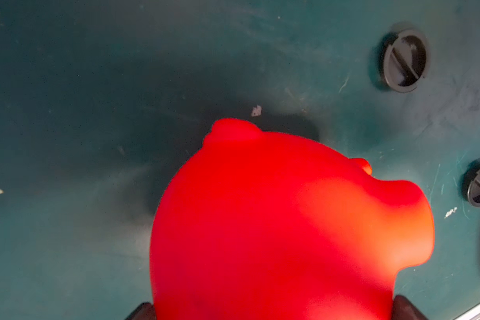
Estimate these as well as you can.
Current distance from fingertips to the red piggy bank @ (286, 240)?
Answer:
0.026 m.
